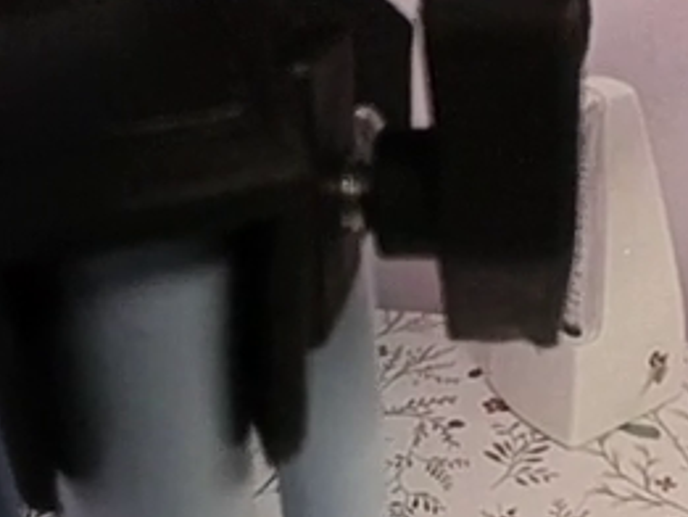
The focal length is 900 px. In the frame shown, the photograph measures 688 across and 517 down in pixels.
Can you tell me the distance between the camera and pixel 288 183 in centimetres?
5.5

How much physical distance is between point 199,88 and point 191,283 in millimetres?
12

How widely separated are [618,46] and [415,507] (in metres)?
0.33

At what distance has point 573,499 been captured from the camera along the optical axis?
1.560ft

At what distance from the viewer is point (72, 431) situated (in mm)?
58

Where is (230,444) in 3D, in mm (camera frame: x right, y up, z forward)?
(-8, -13, 61)

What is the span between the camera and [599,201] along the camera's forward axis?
48.1cm

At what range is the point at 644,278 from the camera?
0.51 meters

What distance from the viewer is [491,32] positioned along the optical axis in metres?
0.07

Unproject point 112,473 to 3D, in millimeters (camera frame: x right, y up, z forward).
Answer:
(-16, -15, 58)

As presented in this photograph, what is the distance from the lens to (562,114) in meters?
0.07

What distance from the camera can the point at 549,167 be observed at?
0.222 feet

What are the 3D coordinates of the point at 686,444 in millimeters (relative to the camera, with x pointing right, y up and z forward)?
(207, -106, 506)

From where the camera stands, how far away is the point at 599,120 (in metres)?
0.47
